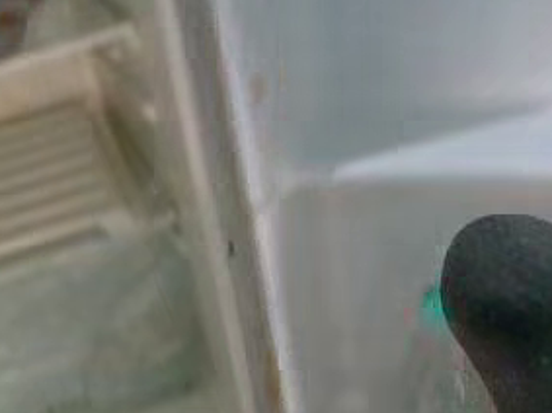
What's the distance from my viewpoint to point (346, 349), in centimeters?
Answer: 54.8 centimetres.
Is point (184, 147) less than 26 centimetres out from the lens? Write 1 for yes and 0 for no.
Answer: 0
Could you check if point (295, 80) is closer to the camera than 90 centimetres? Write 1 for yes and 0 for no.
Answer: 1
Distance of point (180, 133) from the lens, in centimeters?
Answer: 59.7 centimetres.
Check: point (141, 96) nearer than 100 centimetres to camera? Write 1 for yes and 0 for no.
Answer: 1
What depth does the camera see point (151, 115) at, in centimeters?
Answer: 65.7 centimetres.
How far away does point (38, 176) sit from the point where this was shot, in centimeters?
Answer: 74.6 centimetres.
